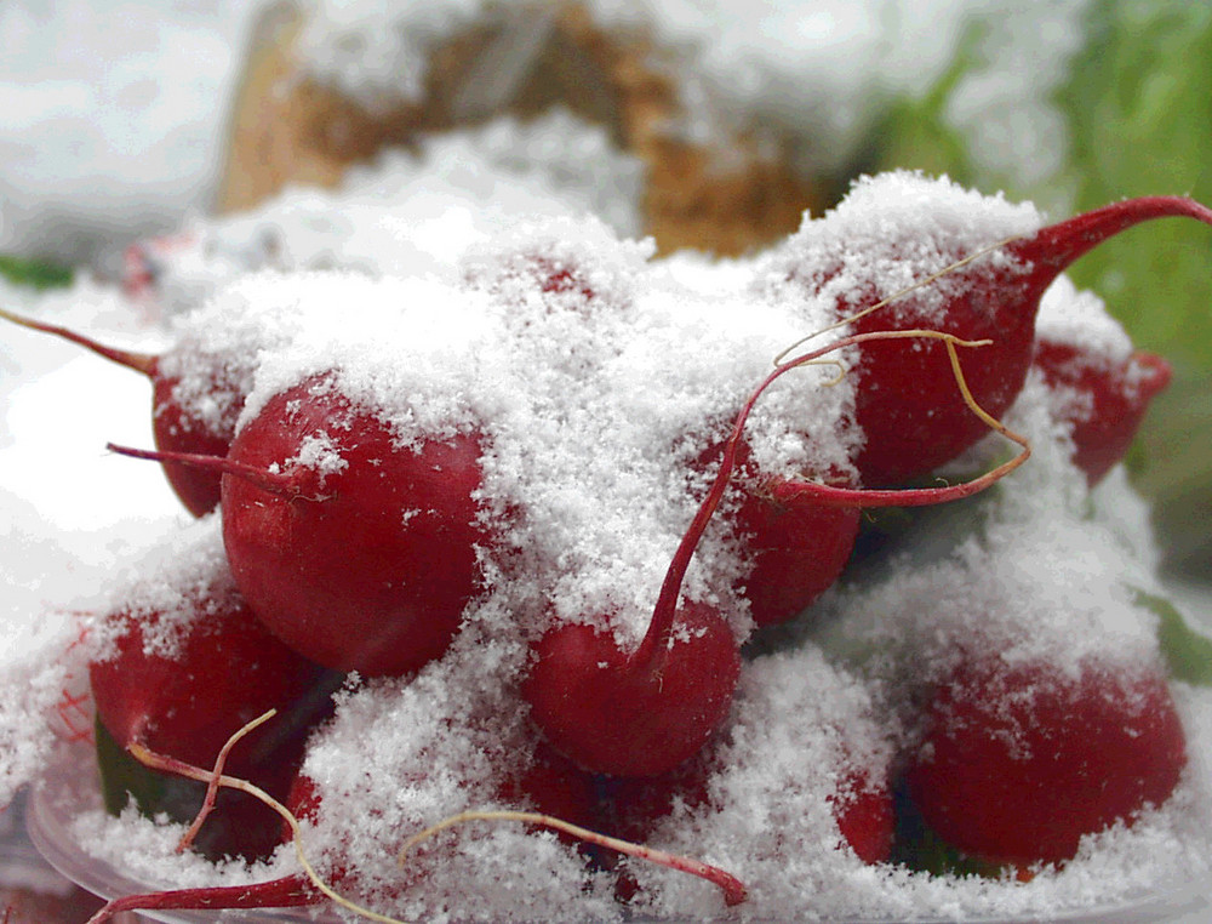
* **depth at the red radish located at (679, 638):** 141 mm.
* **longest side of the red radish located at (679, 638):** 63 mm.
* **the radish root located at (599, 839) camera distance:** 135 mm.
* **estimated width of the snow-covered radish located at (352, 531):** 33 mm.
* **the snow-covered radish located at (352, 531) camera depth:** 140 mm.
